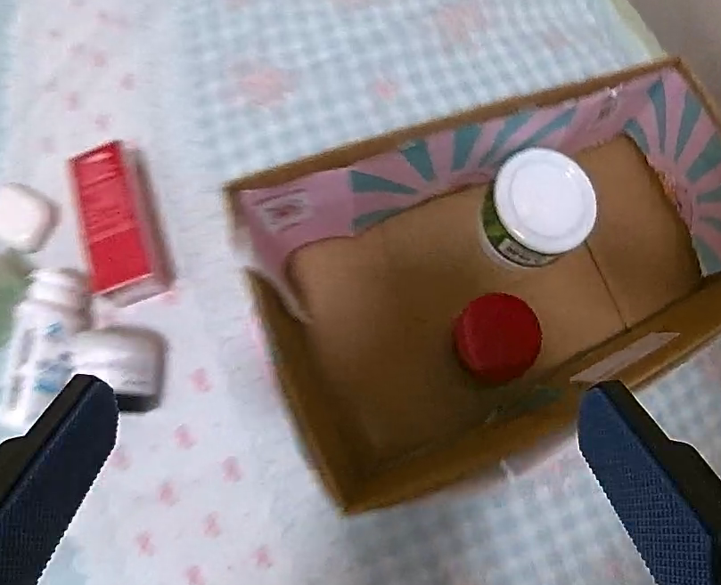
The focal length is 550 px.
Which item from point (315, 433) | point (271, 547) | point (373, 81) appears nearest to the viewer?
point (315, 433)

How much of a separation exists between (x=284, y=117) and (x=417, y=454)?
0.266 m

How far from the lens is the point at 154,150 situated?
15.41 inches

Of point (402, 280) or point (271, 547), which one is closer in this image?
point (271, 547)

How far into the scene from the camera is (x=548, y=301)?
37.8 cm

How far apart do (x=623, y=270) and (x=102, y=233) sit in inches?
14.86

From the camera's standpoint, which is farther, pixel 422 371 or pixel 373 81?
pixel 373 81

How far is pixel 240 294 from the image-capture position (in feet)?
1.210

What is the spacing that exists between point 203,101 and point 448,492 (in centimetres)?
34.2

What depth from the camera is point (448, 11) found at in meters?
0.451

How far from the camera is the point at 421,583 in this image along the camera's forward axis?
319 millimetres

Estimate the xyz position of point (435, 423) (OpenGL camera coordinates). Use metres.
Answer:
(0.049, -0.086, -0.349)

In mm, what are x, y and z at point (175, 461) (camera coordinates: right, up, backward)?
(-121, -114, -336)

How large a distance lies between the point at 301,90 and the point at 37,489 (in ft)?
1.280

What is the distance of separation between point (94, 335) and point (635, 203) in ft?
1.364

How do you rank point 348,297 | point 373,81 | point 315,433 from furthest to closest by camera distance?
point 373,81
point 348,297
point 315,433

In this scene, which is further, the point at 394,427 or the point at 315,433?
the point at 394,427

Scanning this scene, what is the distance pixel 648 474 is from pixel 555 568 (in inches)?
11.85

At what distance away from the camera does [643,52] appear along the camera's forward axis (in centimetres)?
44.1

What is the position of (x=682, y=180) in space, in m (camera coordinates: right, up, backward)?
(0.239, 0.077, -0.350)

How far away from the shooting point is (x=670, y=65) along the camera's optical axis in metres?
0.318

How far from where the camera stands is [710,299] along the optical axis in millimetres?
329

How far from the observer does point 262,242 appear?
0.305 m
